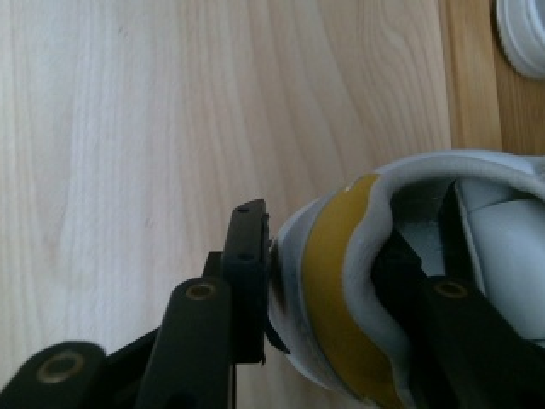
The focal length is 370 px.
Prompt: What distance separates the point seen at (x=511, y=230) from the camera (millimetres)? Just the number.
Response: 94

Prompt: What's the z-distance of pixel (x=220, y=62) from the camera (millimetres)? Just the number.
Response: 163

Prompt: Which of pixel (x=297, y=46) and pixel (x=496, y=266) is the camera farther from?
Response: pixel (x=297, y=46)

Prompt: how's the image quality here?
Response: It's a bit soft and grainy, with dim, fairly even lighting.

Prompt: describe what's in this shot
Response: A black two-finger gripper has one finger inside and one outside the heel of a white shoe with a mustard-yellow patch, above a light wood-grain surface.

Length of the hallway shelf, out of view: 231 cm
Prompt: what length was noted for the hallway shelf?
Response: 231 cm

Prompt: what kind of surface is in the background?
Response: Light wood-grain surface

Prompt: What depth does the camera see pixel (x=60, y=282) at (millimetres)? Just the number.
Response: 149

